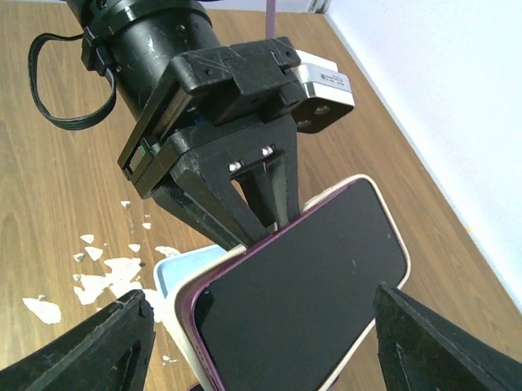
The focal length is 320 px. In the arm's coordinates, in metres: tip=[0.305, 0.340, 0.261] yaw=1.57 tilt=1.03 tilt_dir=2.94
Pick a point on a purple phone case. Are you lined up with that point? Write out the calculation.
Purple phone case: pixel (194, 291)
Where the gripper would land if lowered straight down: (236, 325)
Gap right in the picture ≈ -0.018 m
Gap up in the picture ≈ 0.011 m
Picture right, in the arm's axes = (cos(yaw), sin(yaw)) = (cos(1.57), sin(1.57)) = (0.001, 1.000)
Picture up, in the arm's axes = (-sin(yaw), cos(yaw)) = (-1.000, 0.001)
Move = gap right * picture right + gap up * picture up = -0.018 * (0.001, 1.000) + 0.011 * (-1.000, 0.001) = (-0.011, -0.018) m
New position = tip + move = (0.305, 0.340) + (-0.011, -0.018) = (0.294, 0.322) m
Length of the move = sqrt((-0.011)^2 + (-0.018)^2) = 0.021 m
Lined up (within 0.02 m)? 0.021 >= 0.02, so no
